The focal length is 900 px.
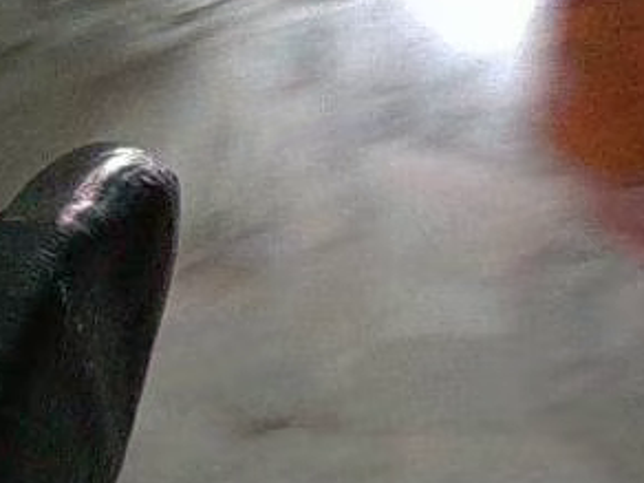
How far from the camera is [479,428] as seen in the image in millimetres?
967

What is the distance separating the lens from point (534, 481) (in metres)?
0.91

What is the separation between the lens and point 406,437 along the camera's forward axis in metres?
0.98

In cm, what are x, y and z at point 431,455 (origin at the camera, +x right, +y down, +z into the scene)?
(11.6, 22.4, 96.3)

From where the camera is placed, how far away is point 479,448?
0.95 m

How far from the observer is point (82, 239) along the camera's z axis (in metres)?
0.08

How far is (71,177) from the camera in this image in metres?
0.09

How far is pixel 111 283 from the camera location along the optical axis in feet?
0.28

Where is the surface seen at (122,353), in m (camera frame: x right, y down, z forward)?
(-0.019, 0.011, 0.090)

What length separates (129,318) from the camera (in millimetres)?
91

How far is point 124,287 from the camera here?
0.09 meters

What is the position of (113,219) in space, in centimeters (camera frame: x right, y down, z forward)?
(-1.9, -0.2, 8.5)
